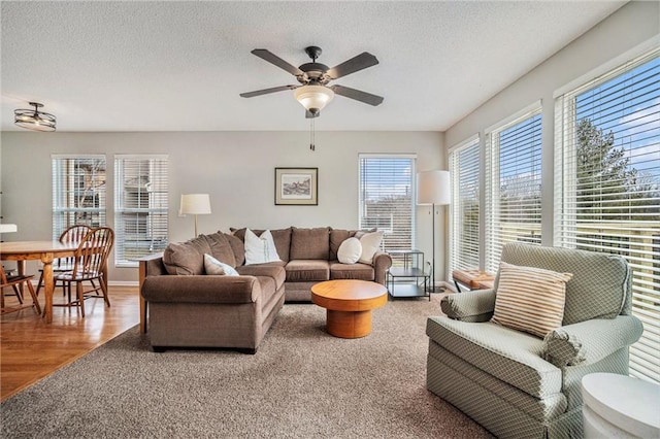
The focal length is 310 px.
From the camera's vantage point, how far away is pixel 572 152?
247 centimetres

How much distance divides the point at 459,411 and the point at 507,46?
2.70m

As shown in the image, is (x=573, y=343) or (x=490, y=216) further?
(x=490, y=216)

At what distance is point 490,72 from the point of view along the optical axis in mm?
2926

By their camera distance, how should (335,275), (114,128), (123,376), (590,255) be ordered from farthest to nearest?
(114,128) > (335,275) > (123,376) > (590,255)

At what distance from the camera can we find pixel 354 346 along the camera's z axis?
2.73 m

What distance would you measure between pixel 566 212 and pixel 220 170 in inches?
181

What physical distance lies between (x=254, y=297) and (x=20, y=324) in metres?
2.92

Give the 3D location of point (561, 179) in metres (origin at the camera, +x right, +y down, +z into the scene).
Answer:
(1.95, -0.33, 2.58)

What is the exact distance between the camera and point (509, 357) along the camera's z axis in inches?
59.7

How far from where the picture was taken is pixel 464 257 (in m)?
4.46

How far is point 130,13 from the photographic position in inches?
81.7

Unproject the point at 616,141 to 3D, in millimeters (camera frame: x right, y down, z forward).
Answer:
(1964, -534, 2102)

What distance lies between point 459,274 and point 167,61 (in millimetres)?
3543

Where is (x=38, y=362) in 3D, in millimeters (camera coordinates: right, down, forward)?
(-2359, 1157, 2480)

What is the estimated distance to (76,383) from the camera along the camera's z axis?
214 centimetres

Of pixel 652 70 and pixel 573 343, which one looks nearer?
pixel 573 343

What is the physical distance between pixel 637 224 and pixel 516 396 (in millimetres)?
1435

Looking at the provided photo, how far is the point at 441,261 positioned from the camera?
508 cm

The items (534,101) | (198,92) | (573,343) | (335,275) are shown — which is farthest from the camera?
(335,275)

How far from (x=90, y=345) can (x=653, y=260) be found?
14.4ft

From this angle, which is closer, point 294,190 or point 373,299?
point 373,299

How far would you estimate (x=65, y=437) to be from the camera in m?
1.62
